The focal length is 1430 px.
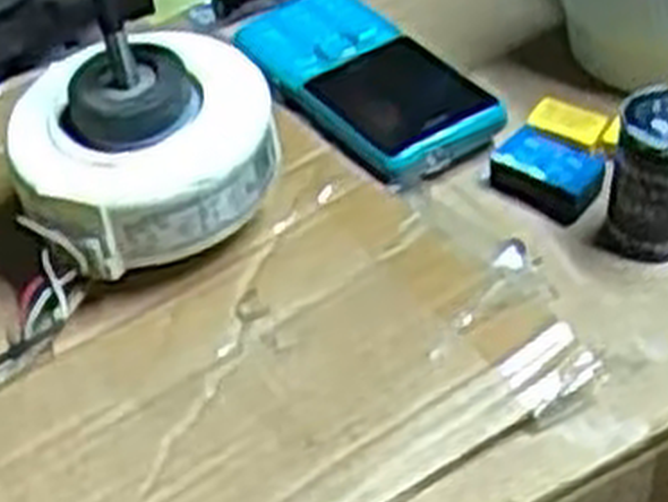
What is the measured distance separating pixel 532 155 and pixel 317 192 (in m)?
0.077

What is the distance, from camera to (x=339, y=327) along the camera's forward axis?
1.497 ft

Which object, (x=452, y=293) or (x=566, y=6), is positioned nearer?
(x=452, y=293)

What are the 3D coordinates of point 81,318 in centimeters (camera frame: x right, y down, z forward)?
(-8.4, 2.2, 47.3)

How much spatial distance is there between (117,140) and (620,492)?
191 millimetres

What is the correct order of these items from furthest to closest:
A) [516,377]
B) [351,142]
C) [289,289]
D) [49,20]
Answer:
[49,20] → [351,142] → [289,289] → [516,377]

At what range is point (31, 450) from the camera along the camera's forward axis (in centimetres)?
43.7

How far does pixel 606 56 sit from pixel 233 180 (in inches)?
6.90

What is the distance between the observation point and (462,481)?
411mm

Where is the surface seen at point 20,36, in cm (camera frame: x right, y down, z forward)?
(-15.0, -10.2, 67.6)

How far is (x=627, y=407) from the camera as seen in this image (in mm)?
431

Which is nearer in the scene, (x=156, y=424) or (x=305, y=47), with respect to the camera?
(x=156, y=424)

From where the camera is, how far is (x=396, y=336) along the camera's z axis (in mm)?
445

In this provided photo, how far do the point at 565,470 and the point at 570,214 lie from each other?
0.382 ft

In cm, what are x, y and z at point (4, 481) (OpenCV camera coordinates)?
(-10.0, 7.0, 43.1)

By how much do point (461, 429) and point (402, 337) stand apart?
0.037 m

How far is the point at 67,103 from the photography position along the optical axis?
0.478 metres

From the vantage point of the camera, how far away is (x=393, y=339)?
1.457 feet

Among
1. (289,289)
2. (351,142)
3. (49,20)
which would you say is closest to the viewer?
(289,289)

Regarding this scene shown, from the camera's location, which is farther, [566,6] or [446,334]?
[566,6]

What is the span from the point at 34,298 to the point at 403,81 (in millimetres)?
181

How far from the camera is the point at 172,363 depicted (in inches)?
17.96

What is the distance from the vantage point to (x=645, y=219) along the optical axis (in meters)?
0.466
